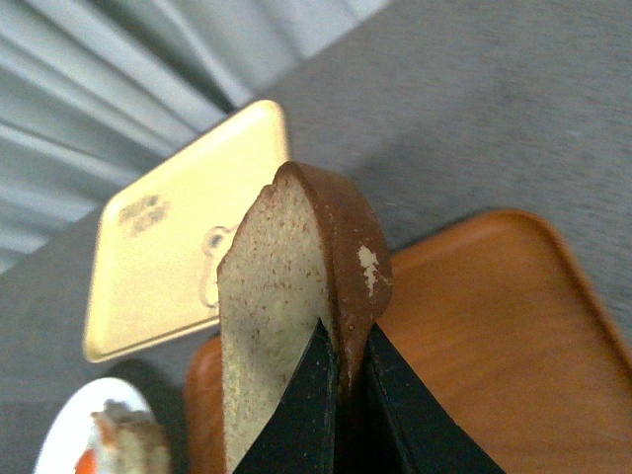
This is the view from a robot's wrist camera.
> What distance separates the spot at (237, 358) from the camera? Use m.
0.164 m
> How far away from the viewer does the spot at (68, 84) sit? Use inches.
15.5 in
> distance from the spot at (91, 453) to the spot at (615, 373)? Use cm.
39.4 cm
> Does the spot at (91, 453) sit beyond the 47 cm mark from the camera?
no
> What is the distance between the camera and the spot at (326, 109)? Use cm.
37.5 cm
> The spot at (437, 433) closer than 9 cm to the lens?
yes
